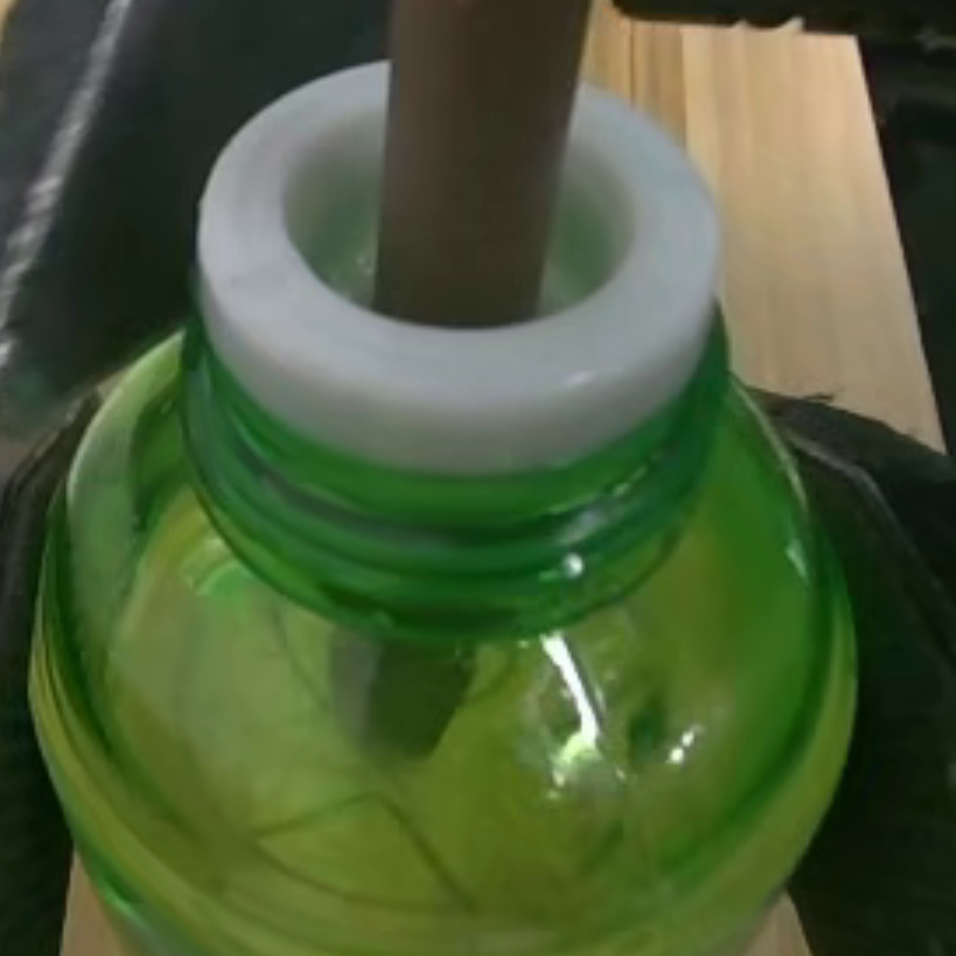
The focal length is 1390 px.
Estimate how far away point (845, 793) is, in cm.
7.2
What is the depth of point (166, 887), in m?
0.07
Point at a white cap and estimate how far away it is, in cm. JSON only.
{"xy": [421, 400], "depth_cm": 5.5}
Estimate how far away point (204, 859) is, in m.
0.07
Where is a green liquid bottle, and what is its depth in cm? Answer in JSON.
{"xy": [446, 663], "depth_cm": 6.3}
